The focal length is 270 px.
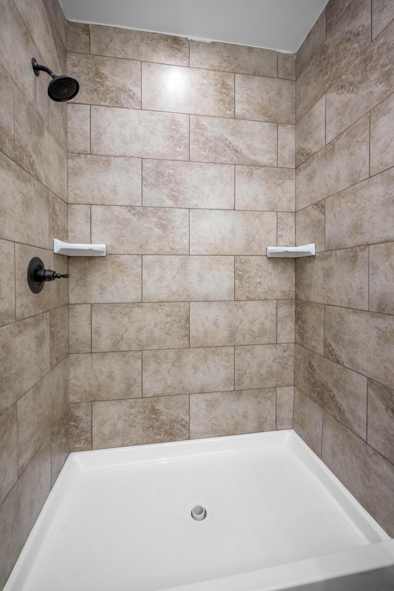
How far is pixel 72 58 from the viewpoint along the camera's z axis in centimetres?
148

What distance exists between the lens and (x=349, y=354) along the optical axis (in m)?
1.27

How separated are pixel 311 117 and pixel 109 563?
2.30m

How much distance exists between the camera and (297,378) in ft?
5.67

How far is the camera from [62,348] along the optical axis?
1434 millimetres

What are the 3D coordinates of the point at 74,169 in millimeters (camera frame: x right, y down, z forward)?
(-674, -691, 1505)

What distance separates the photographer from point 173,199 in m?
1.59

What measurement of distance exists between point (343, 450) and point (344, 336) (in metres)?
0.55

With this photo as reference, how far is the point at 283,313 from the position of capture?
174 centimetres

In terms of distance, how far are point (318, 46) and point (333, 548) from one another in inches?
93.4

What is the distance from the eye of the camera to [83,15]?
1446 mm

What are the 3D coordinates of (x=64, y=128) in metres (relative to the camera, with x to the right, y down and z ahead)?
(-0.70, -0.88, 1.45)

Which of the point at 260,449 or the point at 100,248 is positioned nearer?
the point at 100,248

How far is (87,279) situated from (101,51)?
1.25 m

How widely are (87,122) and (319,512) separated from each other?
2.27 metres

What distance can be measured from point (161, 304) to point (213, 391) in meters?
0.62

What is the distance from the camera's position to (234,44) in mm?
1630

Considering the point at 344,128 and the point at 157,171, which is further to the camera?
the point at 157,171

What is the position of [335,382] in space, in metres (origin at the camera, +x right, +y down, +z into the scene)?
(0.69, 0.44, 1.37)

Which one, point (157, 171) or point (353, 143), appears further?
point (157, 171)

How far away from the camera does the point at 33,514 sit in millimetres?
1121
